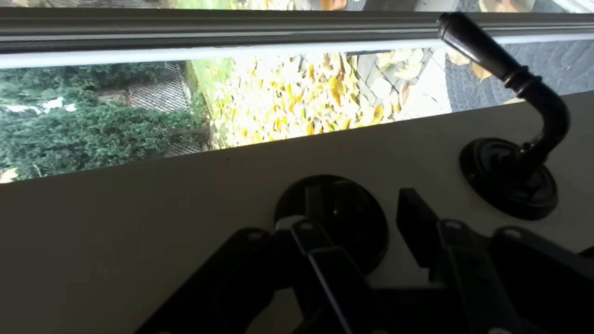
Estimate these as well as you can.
farther from camera: the door near 139,241 than the surface at 464,147?
Answer:
No.
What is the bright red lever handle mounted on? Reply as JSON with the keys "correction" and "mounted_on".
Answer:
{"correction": "The lever handle is black, not bright red.", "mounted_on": "a round base on a flat, pale surface"}
Checking: how far is the spot near 359,218 from my camera right now?
Answer:
18 centimeters.
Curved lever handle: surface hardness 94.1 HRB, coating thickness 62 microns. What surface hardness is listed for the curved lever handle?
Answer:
The curved lever handle's listed surface hardness is 94.1 HRB.
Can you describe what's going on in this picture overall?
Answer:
A dark gripper is reaching toward a round black fitting on a pale, flat surface that looks like a door, with a curved black lever handle nearby. Through the glass beside it, you can see green shrubs and a sunlit ground scattered with yellow leaves.
what depth is the curved black lever handle near 506,74 at
Answer:
22 centimeters.
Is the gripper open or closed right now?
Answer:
The gripper is open, with a gap between its dark fingers.
